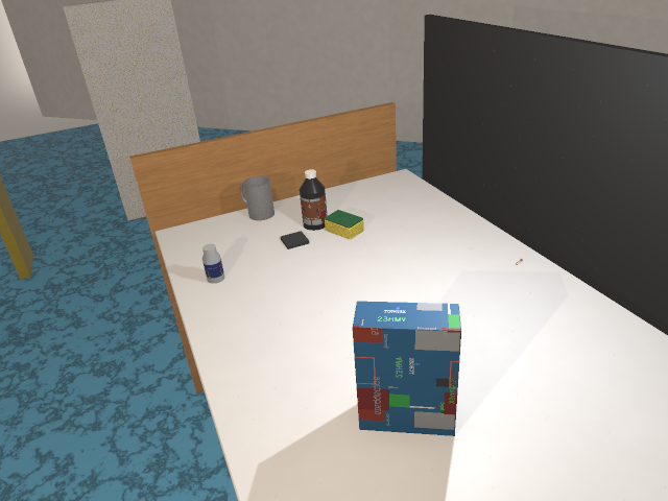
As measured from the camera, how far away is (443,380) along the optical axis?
0.781 metres

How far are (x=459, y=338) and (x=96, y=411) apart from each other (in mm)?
1616

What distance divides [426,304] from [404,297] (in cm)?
37.0

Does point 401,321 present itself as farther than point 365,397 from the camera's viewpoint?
No

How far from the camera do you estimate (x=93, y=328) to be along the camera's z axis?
91.54 inches

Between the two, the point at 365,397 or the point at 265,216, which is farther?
the point at 265,216

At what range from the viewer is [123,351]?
2.178 metres

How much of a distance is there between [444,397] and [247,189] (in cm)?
87.7

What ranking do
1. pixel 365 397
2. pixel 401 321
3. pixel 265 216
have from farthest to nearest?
pixel 265 216 → pixel 365 397 → pixel 401 321

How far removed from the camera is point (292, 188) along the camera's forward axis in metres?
1.721

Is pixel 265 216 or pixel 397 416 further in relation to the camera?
pixel 265 216

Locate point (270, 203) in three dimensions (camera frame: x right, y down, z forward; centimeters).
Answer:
(-17.9, -13.5, 151.2)

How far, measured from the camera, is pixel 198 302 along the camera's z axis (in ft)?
3.925

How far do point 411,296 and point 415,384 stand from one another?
0.380 meters

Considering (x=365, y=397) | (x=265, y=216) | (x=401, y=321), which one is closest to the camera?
(x=401, y=321)

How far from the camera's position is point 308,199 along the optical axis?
139.9 cm

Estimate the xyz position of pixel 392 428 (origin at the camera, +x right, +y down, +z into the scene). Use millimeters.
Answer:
(93, 281, 848)

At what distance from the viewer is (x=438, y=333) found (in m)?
0.737

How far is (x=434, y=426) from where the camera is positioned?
833 millimetres

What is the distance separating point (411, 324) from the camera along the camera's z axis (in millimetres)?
750

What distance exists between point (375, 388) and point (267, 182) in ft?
2.695

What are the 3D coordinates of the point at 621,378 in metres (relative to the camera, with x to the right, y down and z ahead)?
(0.488, 0.217, 0.918)

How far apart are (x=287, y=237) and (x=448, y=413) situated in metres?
0.715
